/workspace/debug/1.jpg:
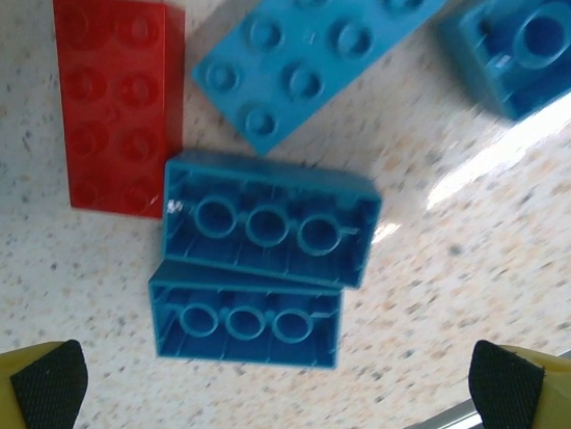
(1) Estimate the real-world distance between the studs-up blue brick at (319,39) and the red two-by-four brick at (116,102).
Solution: 60 millimetres
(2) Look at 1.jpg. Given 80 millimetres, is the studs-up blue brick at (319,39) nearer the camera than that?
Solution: Nope
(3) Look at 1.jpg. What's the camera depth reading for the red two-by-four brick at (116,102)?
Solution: 115 millimetres
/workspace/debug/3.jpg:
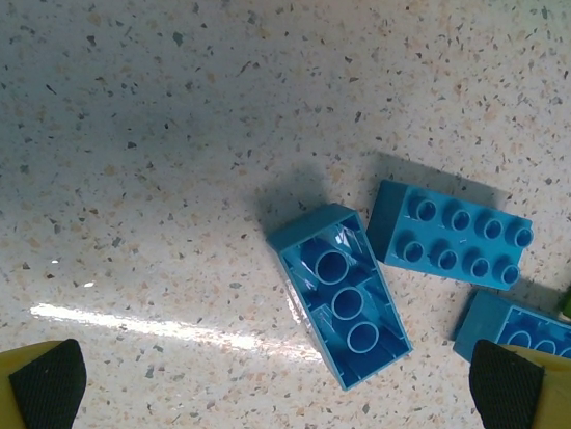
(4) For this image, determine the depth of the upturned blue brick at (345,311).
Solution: 152 millimetres
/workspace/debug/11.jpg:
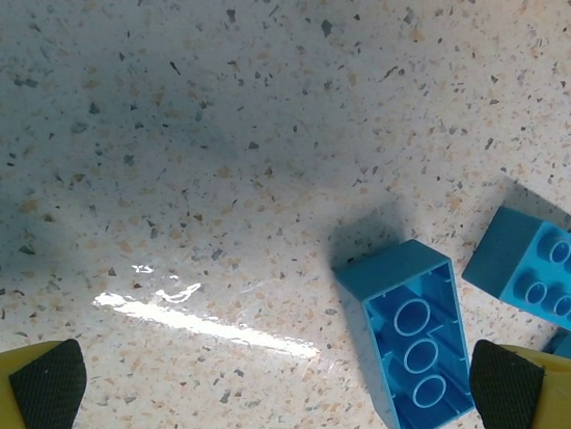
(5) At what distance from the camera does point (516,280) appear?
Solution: 142 millimetres
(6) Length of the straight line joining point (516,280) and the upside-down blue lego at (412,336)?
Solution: 44 millimetres
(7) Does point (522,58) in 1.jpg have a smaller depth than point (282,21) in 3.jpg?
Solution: Yep
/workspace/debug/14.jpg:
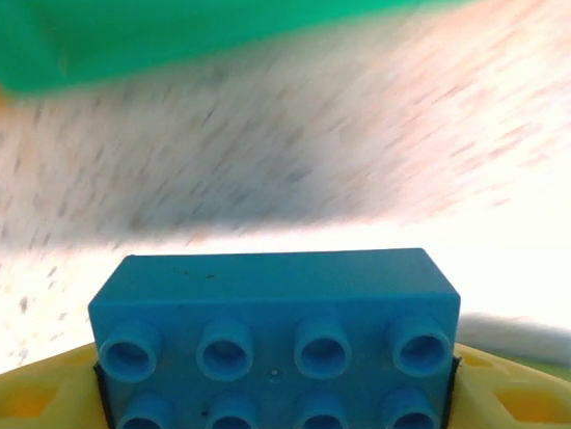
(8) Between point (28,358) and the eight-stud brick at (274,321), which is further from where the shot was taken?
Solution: Point (28,358)
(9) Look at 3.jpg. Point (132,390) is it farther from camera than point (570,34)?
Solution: Nope
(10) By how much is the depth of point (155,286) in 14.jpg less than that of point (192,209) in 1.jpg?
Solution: 51 millimetres
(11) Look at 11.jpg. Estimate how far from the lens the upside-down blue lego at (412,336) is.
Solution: 131 millimetres
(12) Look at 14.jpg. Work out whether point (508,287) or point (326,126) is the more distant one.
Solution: Point (508,287)
